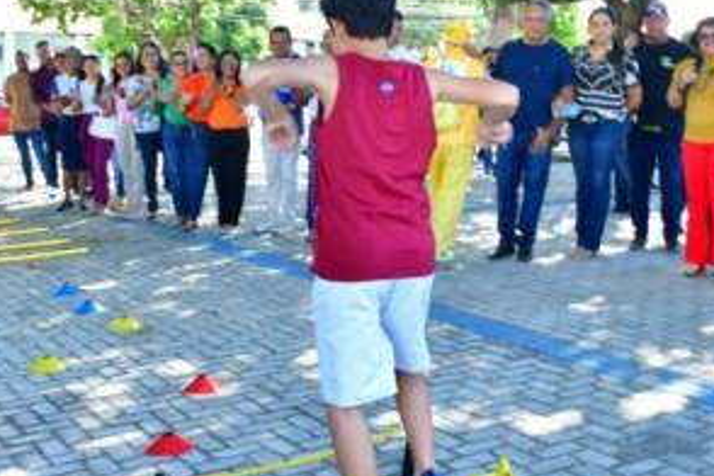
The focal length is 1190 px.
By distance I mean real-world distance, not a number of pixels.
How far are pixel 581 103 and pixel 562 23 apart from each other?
49020mm

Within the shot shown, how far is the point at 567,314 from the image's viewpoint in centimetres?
833

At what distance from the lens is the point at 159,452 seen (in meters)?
5.54

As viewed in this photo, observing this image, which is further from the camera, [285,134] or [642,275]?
[642,275]

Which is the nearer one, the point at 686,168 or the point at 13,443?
the point at 13,443

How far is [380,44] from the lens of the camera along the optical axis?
13.1 ft

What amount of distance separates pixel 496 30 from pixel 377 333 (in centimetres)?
1316

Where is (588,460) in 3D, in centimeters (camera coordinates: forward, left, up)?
(529, -105, -101)

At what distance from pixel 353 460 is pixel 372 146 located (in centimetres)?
105

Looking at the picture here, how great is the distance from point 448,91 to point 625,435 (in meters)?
2.29

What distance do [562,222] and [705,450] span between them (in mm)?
7891

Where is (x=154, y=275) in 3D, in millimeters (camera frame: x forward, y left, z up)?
(10476, 1757, -333)

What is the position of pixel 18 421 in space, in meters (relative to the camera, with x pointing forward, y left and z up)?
(6.25, 1.75, -0.95)

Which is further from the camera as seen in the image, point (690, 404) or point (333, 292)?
point (690, 404)

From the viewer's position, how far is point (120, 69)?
48.3ft

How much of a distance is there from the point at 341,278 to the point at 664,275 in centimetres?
631

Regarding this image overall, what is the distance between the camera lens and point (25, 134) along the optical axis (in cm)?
1721

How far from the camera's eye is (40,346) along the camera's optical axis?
798 cm

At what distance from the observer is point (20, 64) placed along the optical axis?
16270mm

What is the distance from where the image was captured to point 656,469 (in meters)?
5.14

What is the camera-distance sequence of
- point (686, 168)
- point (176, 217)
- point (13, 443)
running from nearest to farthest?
point (13, 443) → point (686, 168) → point (176, 217)

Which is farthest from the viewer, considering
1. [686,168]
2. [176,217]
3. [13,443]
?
[176,217]

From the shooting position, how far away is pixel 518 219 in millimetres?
11346
